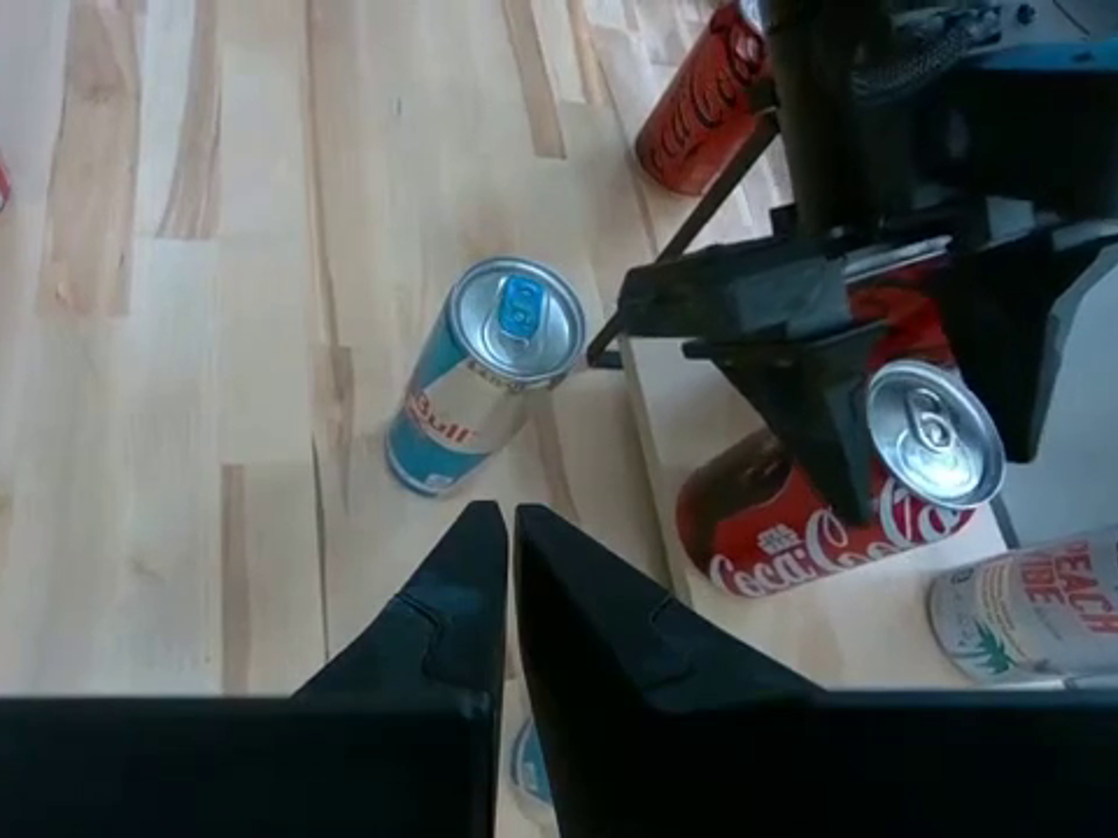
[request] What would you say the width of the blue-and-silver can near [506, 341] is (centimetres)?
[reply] 4.3
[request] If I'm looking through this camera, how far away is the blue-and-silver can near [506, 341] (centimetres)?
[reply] 26.8
